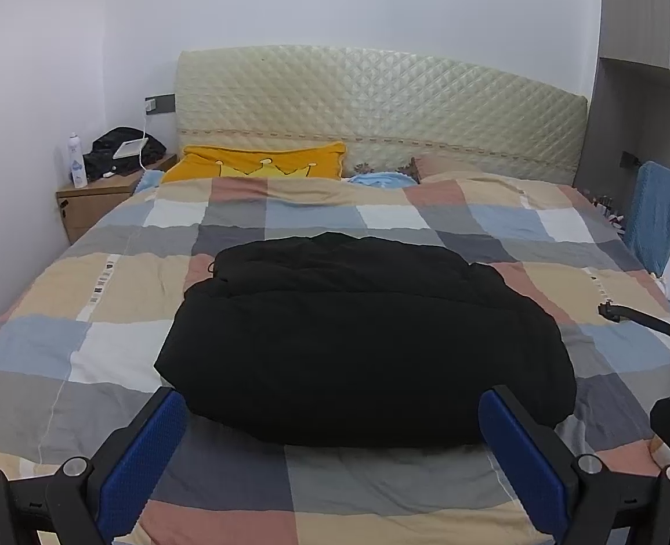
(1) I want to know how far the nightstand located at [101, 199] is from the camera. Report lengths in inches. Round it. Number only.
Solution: 45
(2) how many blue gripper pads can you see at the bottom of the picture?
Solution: there are two blue gripper pads.
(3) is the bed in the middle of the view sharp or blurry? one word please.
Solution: sharp
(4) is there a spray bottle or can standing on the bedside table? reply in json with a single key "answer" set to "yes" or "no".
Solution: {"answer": "yes"}
